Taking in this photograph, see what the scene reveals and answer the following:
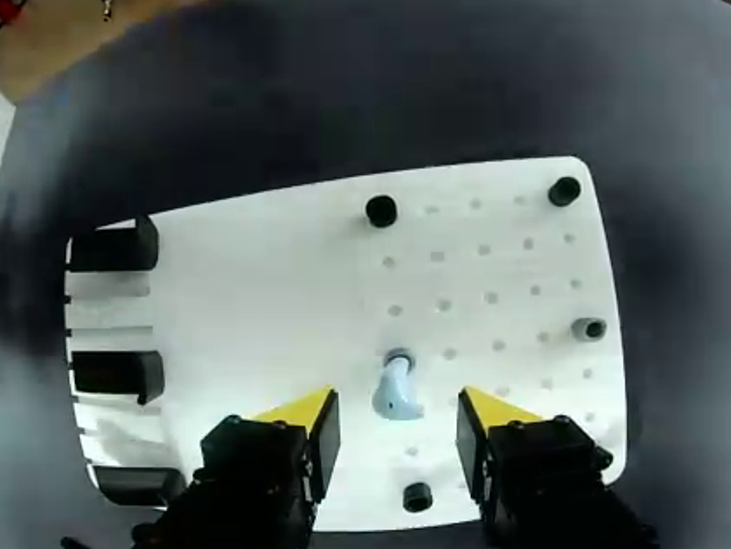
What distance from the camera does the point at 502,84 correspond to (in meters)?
0.163

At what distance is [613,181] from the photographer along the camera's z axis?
0.489 ft

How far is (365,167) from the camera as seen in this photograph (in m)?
0.165

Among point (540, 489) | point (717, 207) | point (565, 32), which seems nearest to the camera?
point (540, 489)

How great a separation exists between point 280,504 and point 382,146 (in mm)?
150

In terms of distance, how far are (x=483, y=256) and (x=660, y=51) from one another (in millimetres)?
209

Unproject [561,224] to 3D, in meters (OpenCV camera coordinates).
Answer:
(0.086, -0.022, 0.144)

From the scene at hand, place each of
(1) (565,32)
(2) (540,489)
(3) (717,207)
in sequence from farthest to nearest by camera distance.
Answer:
(1) (565,32)
(3) (717,207)
(2) (540,489)

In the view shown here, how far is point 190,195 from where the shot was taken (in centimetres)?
17.6

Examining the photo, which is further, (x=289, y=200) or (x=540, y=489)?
(x=289, y=200)

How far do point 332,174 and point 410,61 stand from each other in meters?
0.077

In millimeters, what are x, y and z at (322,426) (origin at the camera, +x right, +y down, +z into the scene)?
(-12, 41, 93)

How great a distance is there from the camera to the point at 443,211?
15.2cm

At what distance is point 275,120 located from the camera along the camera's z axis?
176 mm

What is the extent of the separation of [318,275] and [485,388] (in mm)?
84

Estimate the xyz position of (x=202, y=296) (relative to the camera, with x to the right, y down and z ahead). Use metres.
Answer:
(-0.076, 0.010, 0.160)

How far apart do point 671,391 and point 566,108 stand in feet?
0.523

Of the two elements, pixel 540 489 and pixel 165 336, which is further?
pixel 165 336

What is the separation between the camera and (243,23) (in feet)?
0.628

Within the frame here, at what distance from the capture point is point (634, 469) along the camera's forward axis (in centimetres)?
12.8

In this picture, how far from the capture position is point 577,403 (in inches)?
5.26

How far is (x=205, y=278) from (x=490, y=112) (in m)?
0.159

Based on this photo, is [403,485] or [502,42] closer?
[403,485]
